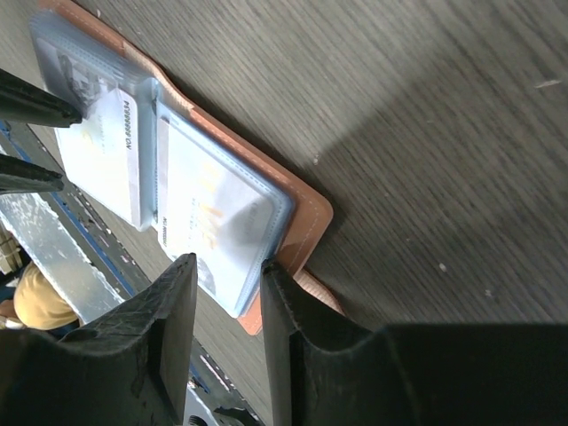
Please estimate the fingertips' distance from the white credit card located at x=224, y=210. Tell me briefly. -> 1 inch.
